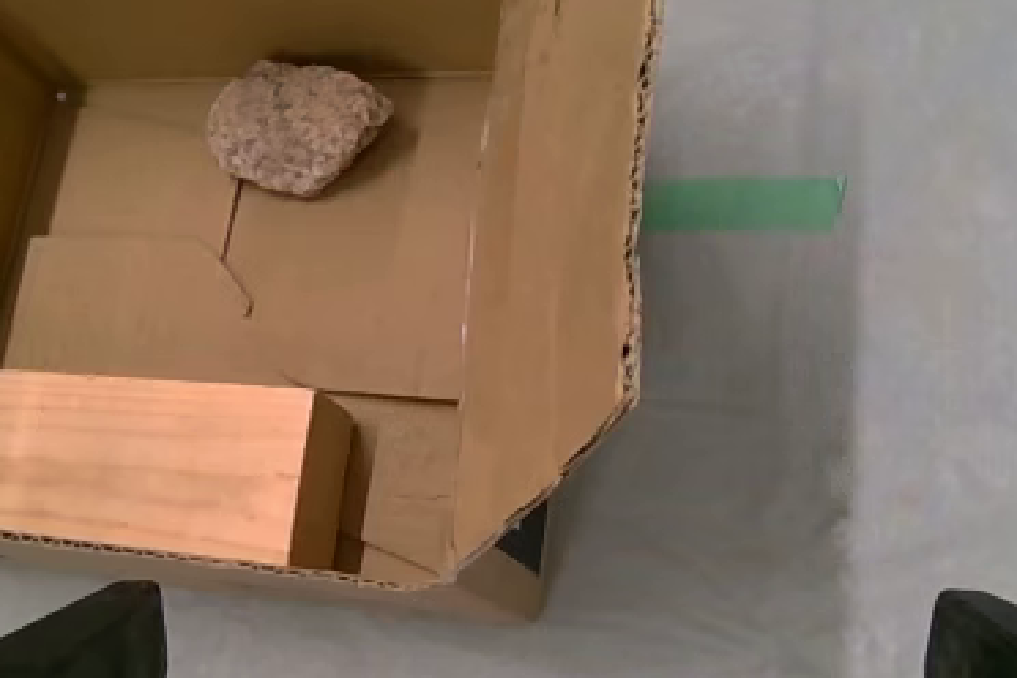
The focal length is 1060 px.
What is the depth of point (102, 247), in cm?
41.1
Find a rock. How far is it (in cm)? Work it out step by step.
Position in the image: (288, 129)
Edge pixels: (263, 186), (323, 66)
Apparent size = √((323 − 263)² + (186 − 66)²) = 134 px
Real size ≈ 4.8 cm
Depth = focal length × real size / apparent size = 1060 × 4.8 / 134 = 38.0 cm
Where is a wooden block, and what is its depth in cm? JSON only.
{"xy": [209, 471], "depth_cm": 33.2}
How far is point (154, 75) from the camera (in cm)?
42.4
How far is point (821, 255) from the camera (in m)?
0.344
